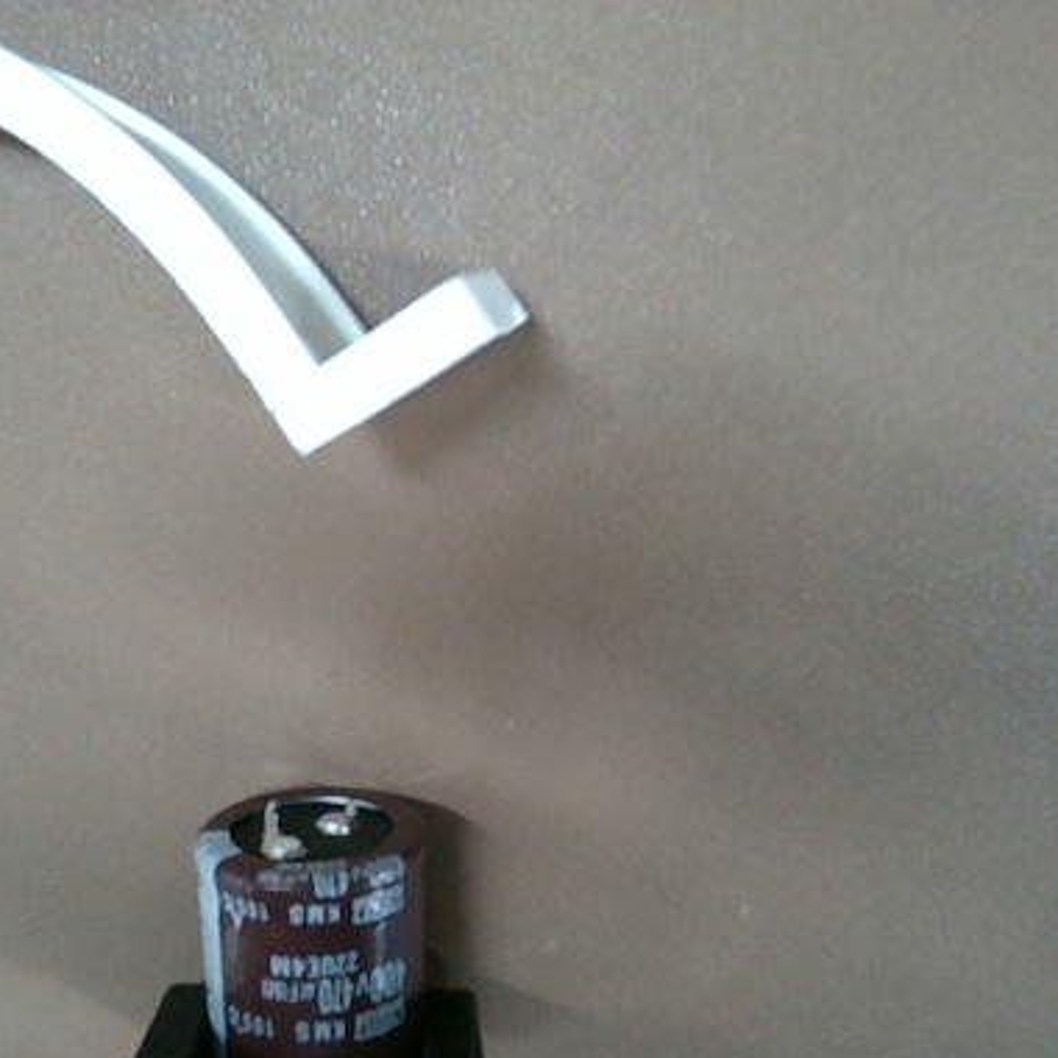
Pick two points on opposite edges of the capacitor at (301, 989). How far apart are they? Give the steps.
Physical span ~ 2.8 cm
Opposite edges: (207, 989), (421, 989)
Span in pixels = 421 - 207 = 214 px
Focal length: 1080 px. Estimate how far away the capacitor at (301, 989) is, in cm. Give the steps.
Depth = focal length * physical span / span in pixels = 1080 * 2.8 / 214 = 14.1 cm
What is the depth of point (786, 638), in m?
0.139
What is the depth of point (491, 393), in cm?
13.7
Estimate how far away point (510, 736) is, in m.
0.149
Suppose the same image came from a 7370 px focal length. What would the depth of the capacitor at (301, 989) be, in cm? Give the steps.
Depth = focal length * physical span / span in pixels = 7370 * 2.8 / 214 = 96.4 cm
